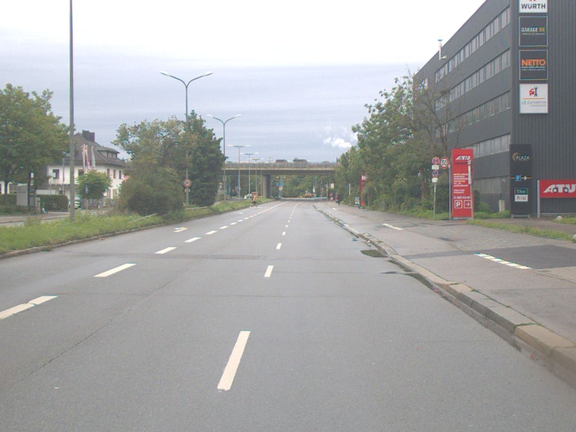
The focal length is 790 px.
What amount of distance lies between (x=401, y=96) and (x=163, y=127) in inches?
666

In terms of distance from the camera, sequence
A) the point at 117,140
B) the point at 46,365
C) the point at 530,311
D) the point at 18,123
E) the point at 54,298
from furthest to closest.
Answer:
the point at 18,123, the point at 117,140, the point at 54,298, the point at 530,311, the point at 46,365

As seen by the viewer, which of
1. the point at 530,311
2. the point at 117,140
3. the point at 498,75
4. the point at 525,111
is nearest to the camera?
the point at 530,311

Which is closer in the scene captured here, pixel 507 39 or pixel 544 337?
pixel 544 337

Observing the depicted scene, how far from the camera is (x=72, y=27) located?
97.5 ft

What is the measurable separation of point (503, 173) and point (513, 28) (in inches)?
298

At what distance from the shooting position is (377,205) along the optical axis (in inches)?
2946

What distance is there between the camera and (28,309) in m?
10.8

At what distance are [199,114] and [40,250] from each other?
1862 inches

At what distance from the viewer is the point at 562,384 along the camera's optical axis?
21.1 feet

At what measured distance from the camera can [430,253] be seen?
20.7 meters

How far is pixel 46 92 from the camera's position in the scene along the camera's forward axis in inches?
3103

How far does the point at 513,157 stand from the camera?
135 feet

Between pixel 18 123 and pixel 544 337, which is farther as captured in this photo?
pixel 18 123

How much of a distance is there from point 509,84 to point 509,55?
59.0 inches

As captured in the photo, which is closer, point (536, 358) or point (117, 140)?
point (536, 358)

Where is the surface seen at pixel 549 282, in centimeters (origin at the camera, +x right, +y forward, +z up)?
(418, 1249, -101)

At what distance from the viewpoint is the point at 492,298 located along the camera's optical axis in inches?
442

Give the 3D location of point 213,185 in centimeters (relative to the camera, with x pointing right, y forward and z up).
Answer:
(-623, 6662, 245)

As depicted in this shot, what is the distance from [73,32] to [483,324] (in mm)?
24031

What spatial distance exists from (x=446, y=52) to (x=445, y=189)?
62.1 feet

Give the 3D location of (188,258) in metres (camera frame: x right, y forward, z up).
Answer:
(-2.47, 19.64, -1.00)

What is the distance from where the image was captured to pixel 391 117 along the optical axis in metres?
55.5
